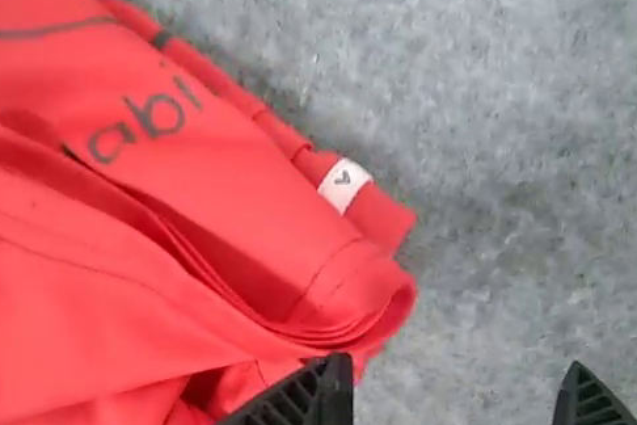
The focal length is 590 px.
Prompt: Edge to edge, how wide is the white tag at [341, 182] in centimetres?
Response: 1.4 cm

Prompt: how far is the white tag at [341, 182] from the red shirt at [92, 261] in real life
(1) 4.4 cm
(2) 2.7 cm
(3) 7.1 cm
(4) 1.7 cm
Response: 3

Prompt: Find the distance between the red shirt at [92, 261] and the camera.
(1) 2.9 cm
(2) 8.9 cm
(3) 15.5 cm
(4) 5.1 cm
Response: 3

